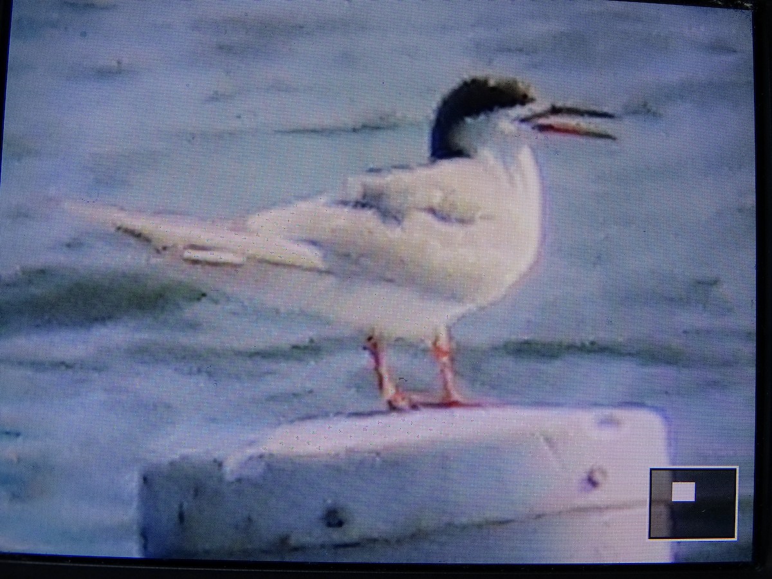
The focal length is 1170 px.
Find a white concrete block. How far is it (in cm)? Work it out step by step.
Location: (421, 491)
Endpoints: (139, 506), (668, 460)
Span in the image = sqrt((668 - 139)^2 + (506 - 460)^2) = 531 px
Real span ≈ 31.0 cm
Distance from the camera = focal length * real span / span in the image = 1170 * 31.0 / 531 = 68.3 cm
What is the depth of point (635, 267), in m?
0.692
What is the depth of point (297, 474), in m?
0.674
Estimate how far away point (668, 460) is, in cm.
68.9
